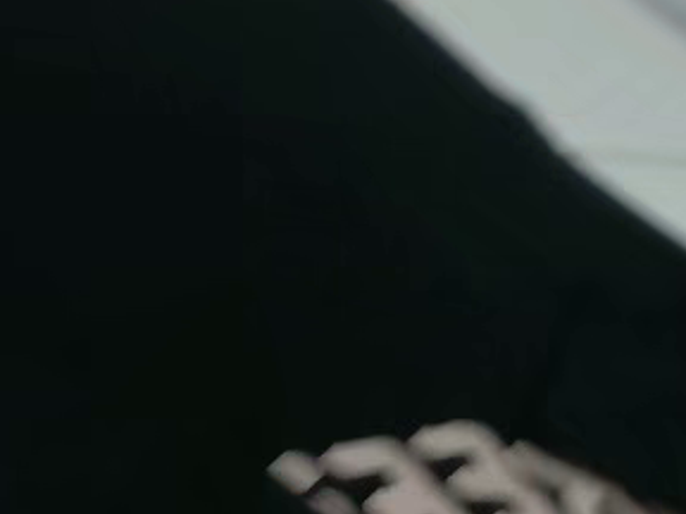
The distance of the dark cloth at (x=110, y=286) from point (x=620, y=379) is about 0.21 metres.
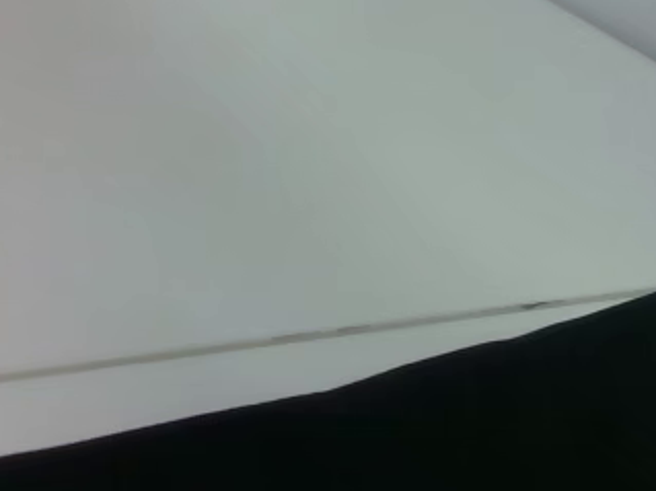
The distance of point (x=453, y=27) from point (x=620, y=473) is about 0.54 metres.
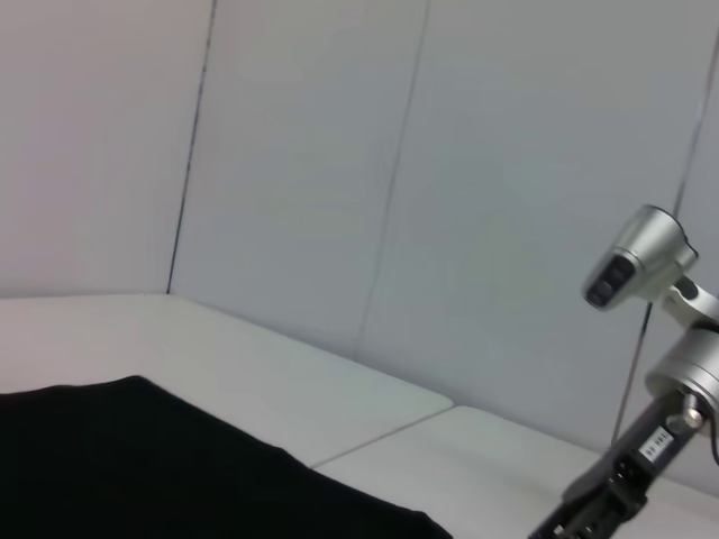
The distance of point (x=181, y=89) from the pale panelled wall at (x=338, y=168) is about 0.31 metres.
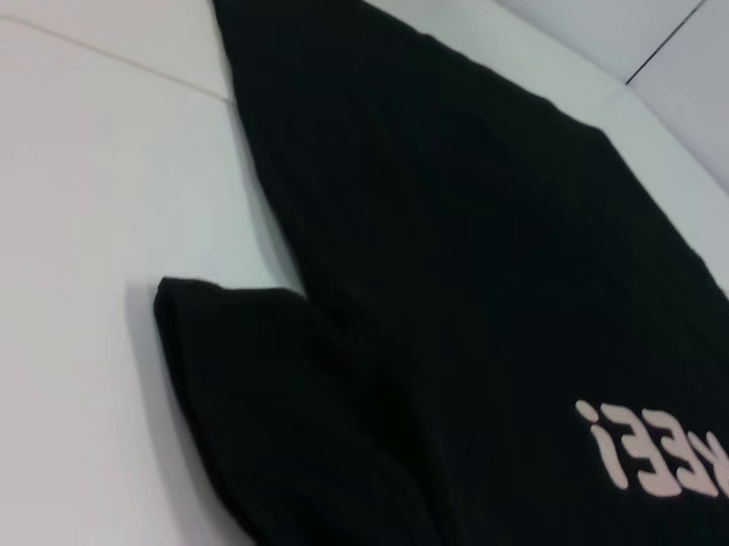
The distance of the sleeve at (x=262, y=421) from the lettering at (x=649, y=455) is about 0.24 metres.
